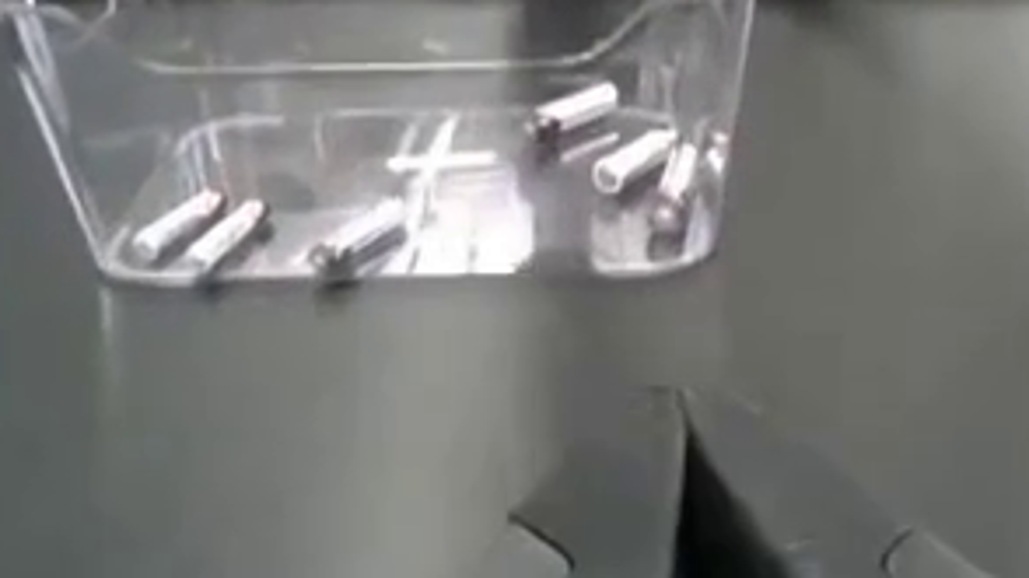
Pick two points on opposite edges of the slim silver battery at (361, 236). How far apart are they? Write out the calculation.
Real size ~ 4.0 cm
Edges: (320, 271), (404, 202)
Apparent size = sqrt((404 - 320)**2 + (271 - 202)**2) = 109 px
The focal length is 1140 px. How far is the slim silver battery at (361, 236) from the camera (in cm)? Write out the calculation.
Depth = focal length * real size / apparent size = 1140 * 4.0 / 109 = 41.8 cm
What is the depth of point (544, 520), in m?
0.075
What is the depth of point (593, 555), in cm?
7.0
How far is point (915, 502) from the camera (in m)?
0.315
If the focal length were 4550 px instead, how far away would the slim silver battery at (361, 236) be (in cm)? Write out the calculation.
Depth = focal length * real size / apparent size = 4550 * 4.0 / 109 = 167.0 cm
